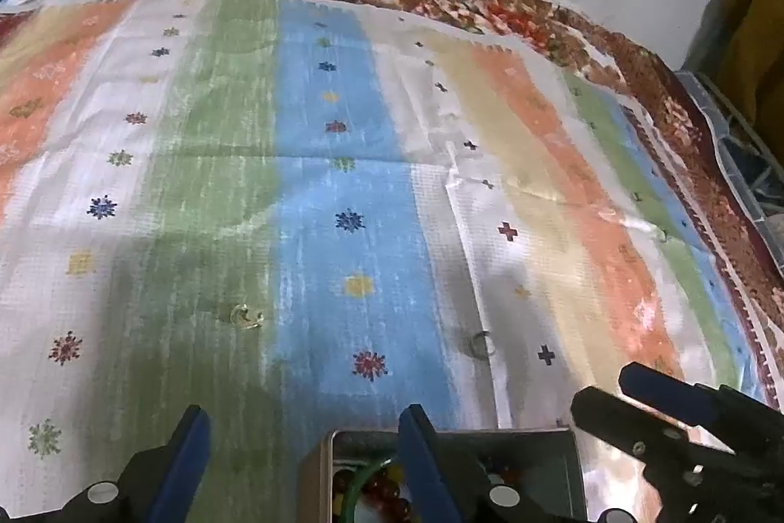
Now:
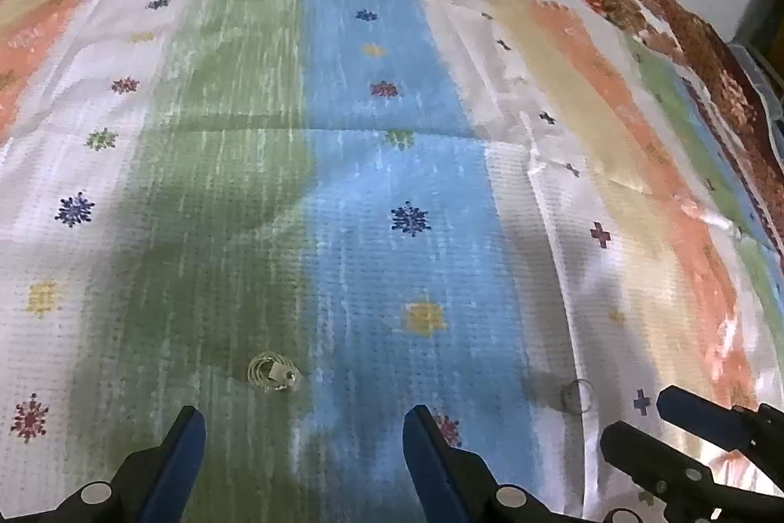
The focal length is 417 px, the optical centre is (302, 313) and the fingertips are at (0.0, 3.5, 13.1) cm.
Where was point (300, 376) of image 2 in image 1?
[267, 320]
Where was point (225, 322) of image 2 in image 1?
[215, 284]
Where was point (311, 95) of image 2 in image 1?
[280, 131]
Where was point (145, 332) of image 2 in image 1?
[158, 287]
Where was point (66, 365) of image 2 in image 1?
[98, 309]
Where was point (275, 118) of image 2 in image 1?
[252, 149]
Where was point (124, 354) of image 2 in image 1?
[143, 301]
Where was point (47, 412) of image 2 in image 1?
[81, 342]
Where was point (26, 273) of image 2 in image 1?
[66, 247]
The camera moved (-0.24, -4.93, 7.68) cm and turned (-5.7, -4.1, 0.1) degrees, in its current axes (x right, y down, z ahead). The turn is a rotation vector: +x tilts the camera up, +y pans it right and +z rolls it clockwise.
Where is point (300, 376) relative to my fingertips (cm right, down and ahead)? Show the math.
Same point in image 1: (267, 320)
Lens distortion: small
Without the rotation = (267, 320) rotated by (5.7, 4.1, -0.1) degrees = (297, 279)
Shift in y = 279 - 376 = -97 px
Pixels from centre = 279 - 313 = -34 px
Depth = (focal length * move down - pixels from centre * move ahead) / shift = (417 * (-4.93) - (-34) * 7.68) / (-97) = (-2055.81 - (-261.12)) / (-97) = -1794.69 / (-97) = 18.5 cm
Right of the camera = (x - centre x) * depth / focal length = (300 - 302) * 18.5 / 417 = -0.1 cm
Down from the camera = (y - centre y) * depth / focal length = (376 - 313) * 18.5 / 417 = 2.8 cm
Offset = (right, down, depth) - fingertips = (-0.1, 2.8, 18.5) - (0.0, 3.5, 13.1) = (-0.1, -0.7, 5.4) cm
Would closing now pinch that exact spot? no
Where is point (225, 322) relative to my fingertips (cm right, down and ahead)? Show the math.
Same point in image 1: (215, 284)
Lens distortion: small
Without the rotation = (215, 284) rotated by (5.7, 4.1, -0.1) degrees = (245, 243)
Shift in y = 243 - 322 = -79 px
Pixels from centre = 243 - 313 = -70 px
Depth = (focal length * move down - pixels from centre * move ahead) / shift = (417 * (-4.93) - (-70) * 7.68) / (-79) = (-2055.81 - (-537.6)) / (-79) = -1518.21 / (-79) = 19.2 cm
Right of the camera = (x - centre x) * depth / focal length = (225 - 302) * 19.2 / 417 = -3.5 cm
Down from the camera = (y - centre y) * depth / focal length = (322 - 313) * 19.2 / 417 = 0.4 cm
Offset = (right, down, depth) - fingertips = (-3.5, 0.4, 19.2) - (0.0, 3.5, 13.1) = (-3.5, -3.1, 6.1) cm
Would closing now pinch that exact spot? no
